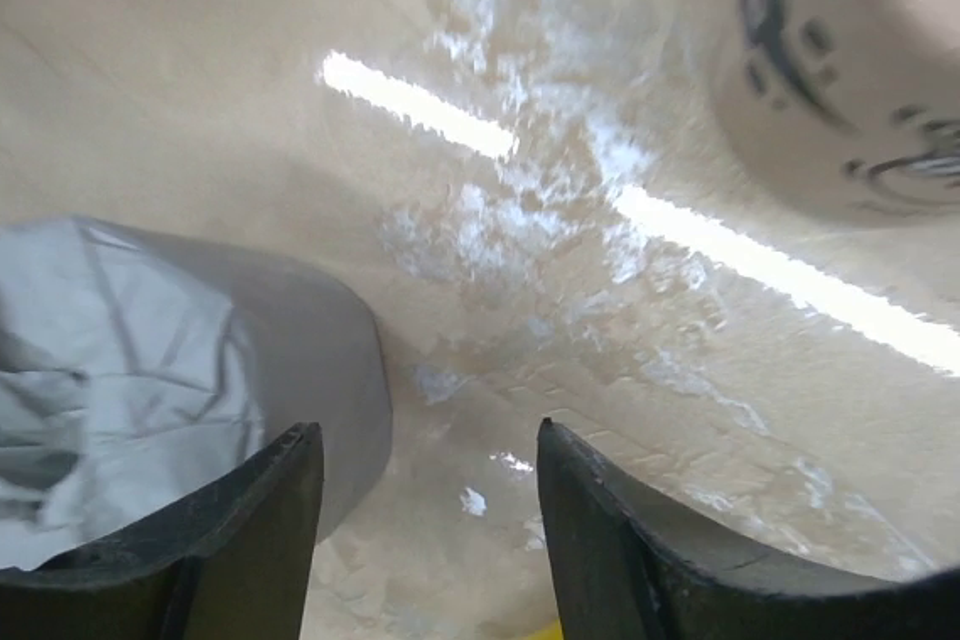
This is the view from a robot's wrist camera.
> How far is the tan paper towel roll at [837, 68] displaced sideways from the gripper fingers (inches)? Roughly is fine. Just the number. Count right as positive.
3
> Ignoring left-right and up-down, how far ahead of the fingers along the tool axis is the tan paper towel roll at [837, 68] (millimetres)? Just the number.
44
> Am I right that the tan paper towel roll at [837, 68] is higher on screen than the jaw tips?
yes
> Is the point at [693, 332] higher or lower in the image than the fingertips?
higher
